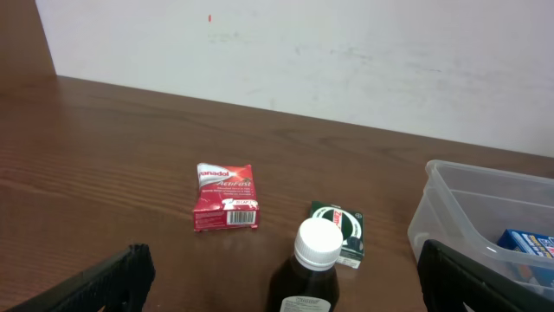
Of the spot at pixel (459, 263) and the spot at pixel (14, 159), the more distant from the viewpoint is the spot at pixel (14, 159).
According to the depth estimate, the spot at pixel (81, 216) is 12 inches from the camera.
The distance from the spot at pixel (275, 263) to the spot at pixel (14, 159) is 15 inches.
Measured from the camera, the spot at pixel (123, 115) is 20 inches away.
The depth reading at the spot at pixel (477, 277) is 3 inches.
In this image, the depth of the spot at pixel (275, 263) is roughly 11 inches.
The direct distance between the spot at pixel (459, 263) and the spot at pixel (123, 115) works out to 22 inches.
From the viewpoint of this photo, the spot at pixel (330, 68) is 22 inches away.
